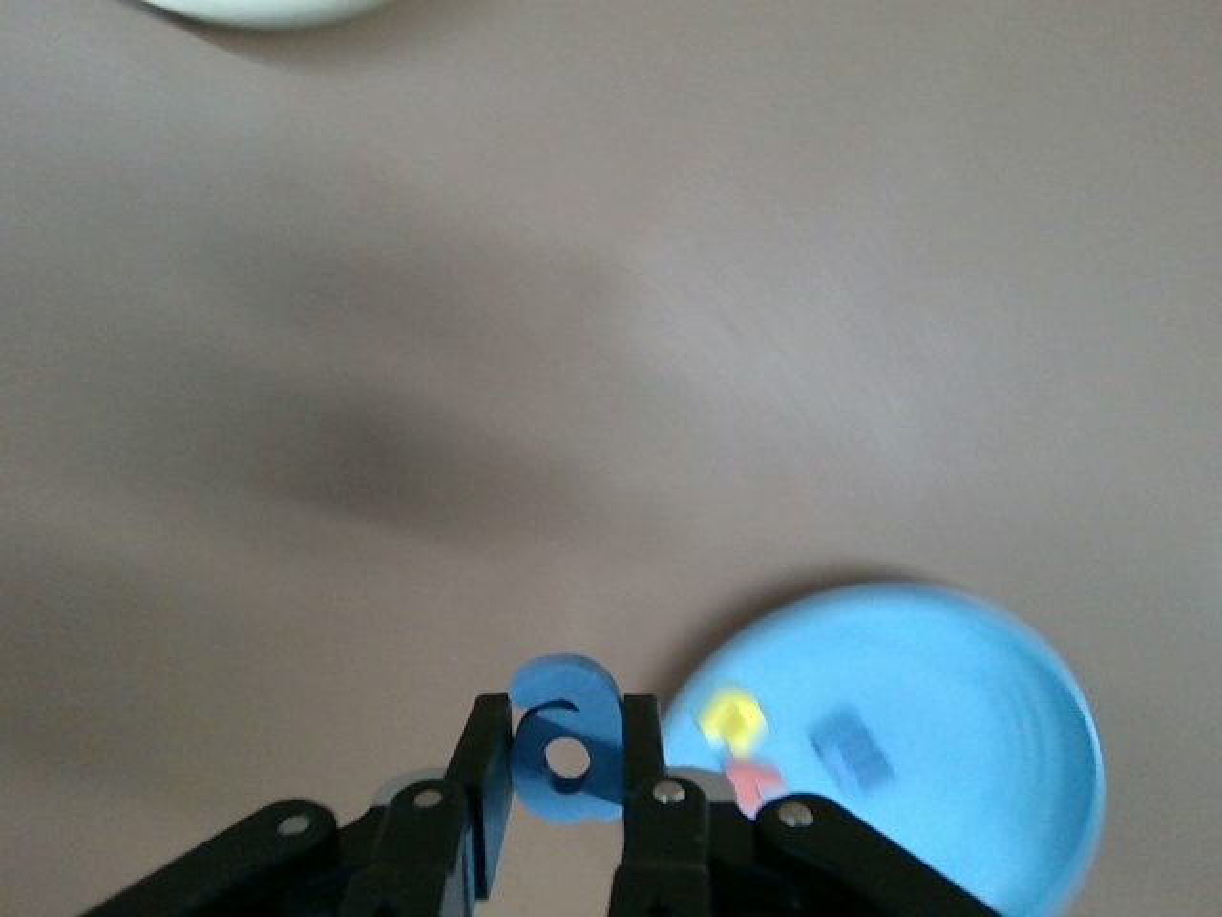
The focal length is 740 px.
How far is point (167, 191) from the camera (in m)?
0.275
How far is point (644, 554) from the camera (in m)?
0.310
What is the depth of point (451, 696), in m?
0.319
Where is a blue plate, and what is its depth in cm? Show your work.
Pixel: (905, 702)
Edges: (720, 648), (1102, 801)
Apparent size = √((1102 − 720)² + (801 − 648)²) = 412 px
True size ≈ 17.5 cm
Distance = focal length × true size ÷ apparent size = 740 × 17.5 ÷ 412 = 31.4 cm
